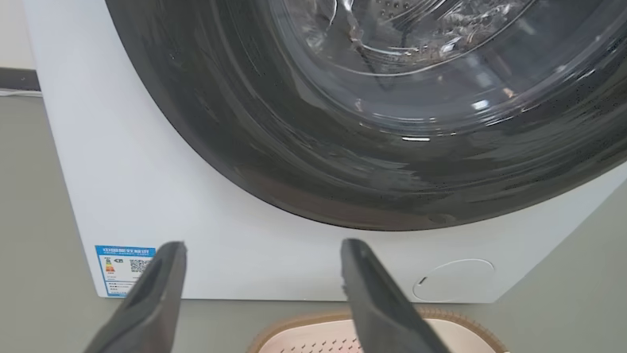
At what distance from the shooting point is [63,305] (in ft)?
1.59

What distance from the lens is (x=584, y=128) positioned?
351 millimetres

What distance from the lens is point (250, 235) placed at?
0.44 meters

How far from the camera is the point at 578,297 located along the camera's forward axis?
65.3 cm

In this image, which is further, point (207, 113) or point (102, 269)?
point (102, 269)

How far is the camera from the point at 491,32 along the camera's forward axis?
14.06 inches

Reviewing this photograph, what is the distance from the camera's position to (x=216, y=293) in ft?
1.71

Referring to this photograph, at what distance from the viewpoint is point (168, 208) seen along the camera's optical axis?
0.40 m

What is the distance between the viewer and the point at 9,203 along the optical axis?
583 mm

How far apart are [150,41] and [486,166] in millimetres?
304

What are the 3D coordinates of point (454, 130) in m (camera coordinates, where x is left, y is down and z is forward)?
(-0.124, -0.041, 0.367)

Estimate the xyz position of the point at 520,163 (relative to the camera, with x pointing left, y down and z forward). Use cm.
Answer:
(-18.5, -1.1, 37.2)

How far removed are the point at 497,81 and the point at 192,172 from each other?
0.29 metres

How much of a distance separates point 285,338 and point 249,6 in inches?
12.88

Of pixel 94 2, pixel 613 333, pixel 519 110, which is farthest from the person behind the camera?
pixel 613 333

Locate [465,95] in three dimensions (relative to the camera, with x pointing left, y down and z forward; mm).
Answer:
(-133, -72, 366)

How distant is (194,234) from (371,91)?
9.63 inches

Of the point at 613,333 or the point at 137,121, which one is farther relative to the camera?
the point at 613,333

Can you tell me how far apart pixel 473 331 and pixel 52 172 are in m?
0.70

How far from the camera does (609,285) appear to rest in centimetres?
68.7

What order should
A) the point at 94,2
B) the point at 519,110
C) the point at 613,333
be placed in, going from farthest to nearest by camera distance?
the point at 613,333
the point at 519,110
the point at 94,2

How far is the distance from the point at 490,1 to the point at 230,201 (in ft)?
0.97

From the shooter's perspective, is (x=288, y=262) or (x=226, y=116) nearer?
(x=226, y=116)
